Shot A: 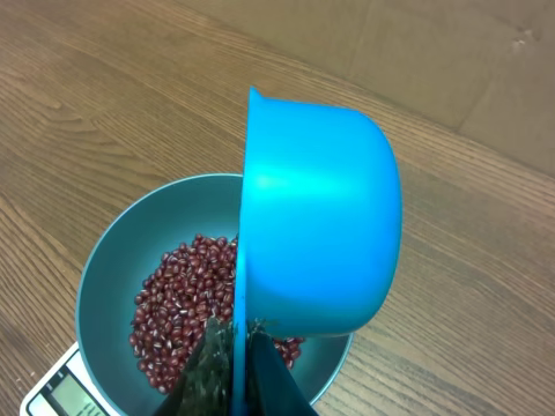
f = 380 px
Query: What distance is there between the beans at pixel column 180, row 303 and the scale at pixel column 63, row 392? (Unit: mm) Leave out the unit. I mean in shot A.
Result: 110
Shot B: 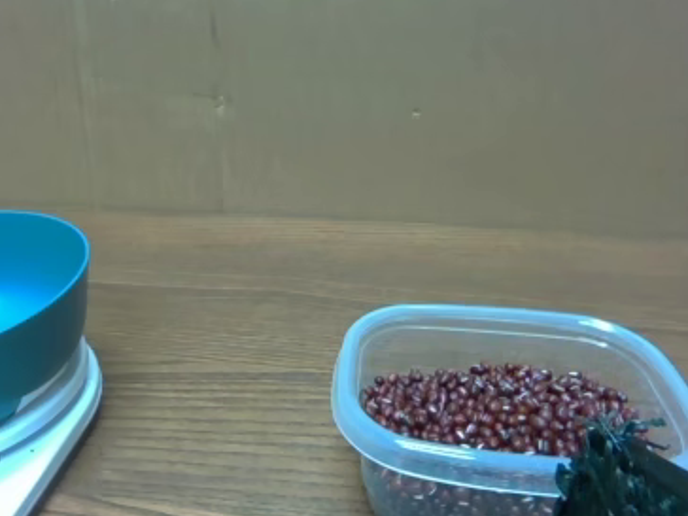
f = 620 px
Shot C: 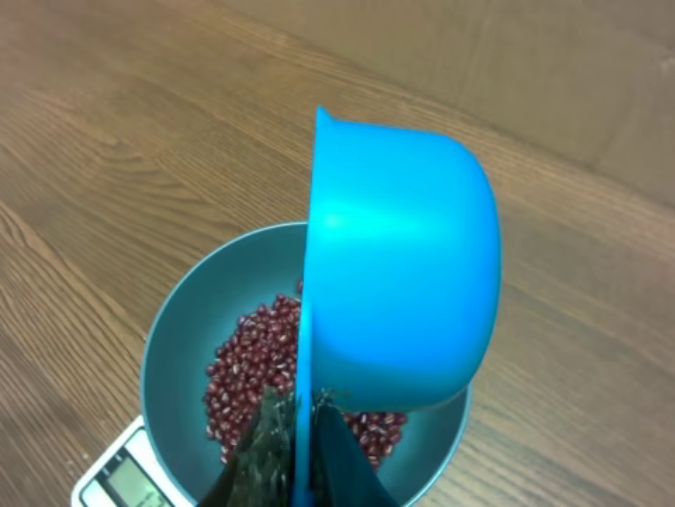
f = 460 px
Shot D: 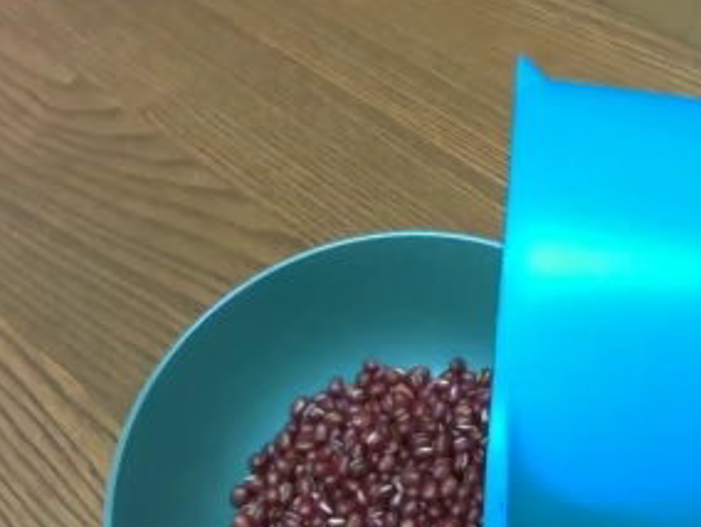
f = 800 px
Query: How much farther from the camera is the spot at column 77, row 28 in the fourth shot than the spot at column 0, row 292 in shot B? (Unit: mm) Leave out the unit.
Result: 140
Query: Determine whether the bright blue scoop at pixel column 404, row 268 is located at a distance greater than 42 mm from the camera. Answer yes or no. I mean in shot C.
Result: yes
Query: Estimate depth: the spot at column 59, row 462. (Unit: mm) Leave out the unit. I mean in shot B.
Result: 313
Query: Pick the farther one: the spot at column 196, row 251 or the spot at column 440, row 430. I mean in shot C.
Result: spot at column 196, row 251
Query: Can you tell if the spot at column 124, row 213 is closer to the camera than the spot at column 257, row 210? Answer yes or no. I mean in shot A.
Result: no
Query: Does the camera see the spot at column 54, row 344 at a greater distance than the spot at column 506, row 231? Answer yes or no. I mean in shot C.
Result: no
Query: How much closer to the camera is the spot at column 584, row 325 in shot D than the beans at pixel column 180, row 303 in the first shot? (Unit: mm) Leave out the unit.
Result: 180
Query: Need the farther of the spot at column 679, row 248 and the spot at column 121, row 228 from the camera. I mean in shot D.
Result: spot at column 121, row 228
